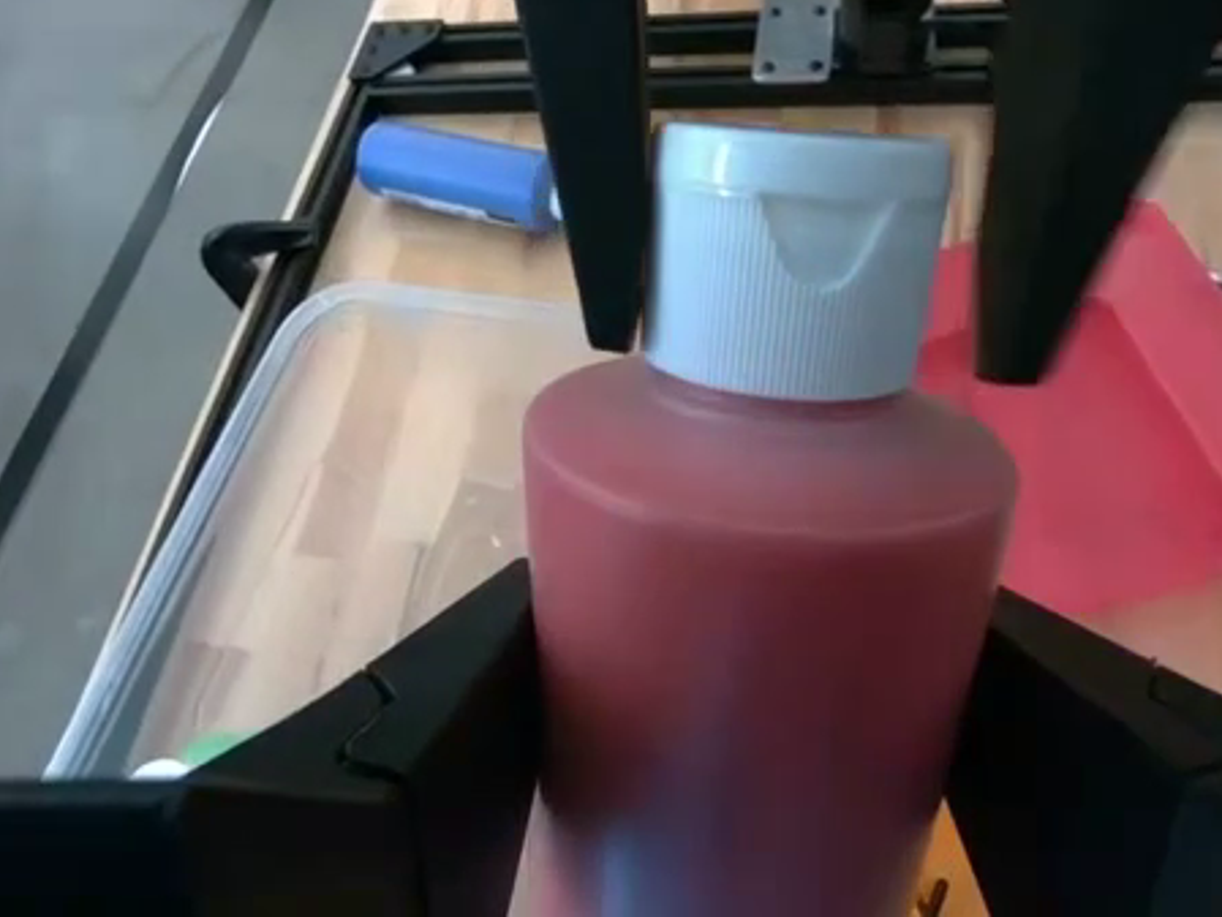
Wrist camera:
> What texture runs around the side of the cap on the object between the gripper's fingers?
fine vertical ridges
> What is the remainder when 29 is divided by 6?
The remainder is 5.
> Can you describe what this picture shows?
A close-up of a capped bottle of reddish liquid between black gripper fingers, above a wooden table with a clear plastic container, a blue cylindrical object and something red.
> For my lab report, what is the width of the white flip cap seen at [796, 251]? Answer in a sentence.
It's about 24 millimeters across.
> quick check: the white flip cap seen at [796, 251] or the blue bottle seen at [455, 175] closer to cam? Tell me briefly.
the white flip cap
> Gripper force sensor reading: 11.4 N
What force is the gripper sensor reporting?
11.4 N
